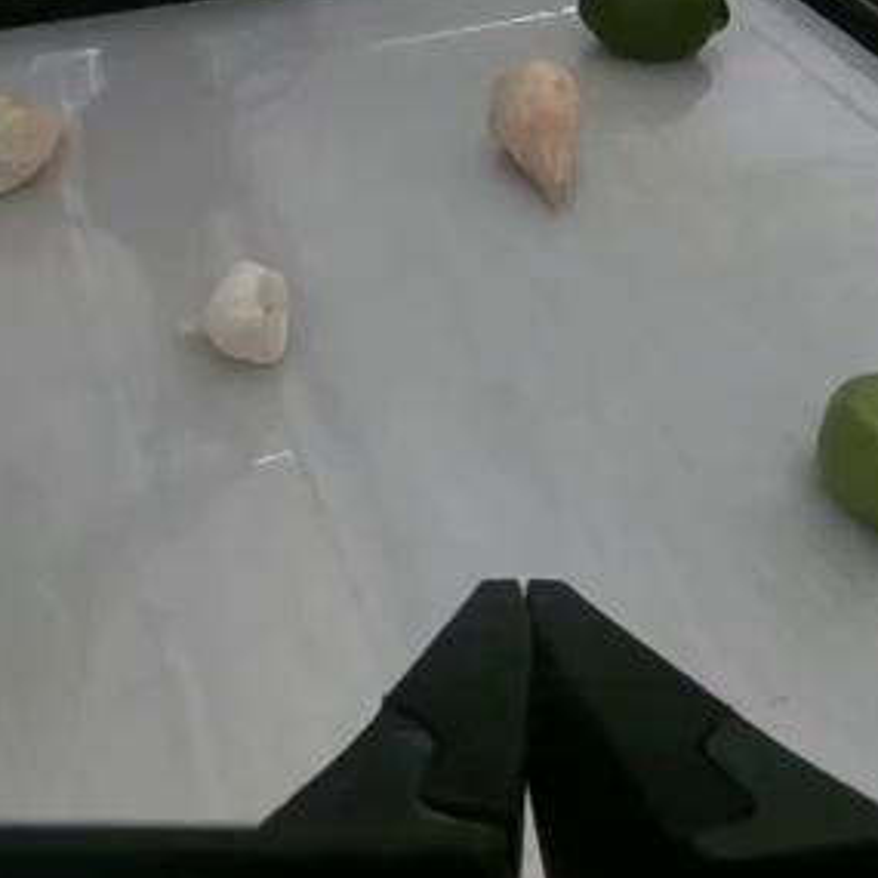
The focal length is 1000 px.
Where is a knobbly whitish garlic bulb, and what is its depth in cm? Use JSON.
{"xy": [537, 97], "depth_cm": 43.1}
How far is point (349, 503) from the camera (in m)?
0.33
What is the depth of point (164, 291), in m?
0.39
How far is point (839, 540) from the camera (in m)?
0.32
